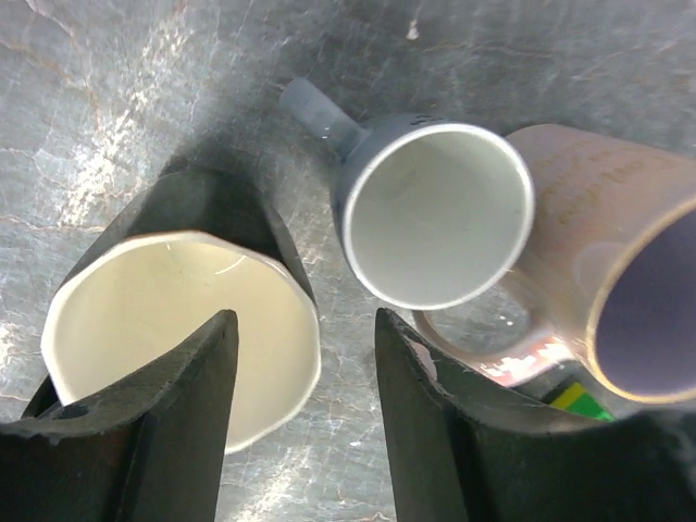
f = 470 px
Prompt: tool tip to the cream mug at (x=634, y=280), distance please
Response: ~17.3 cm.

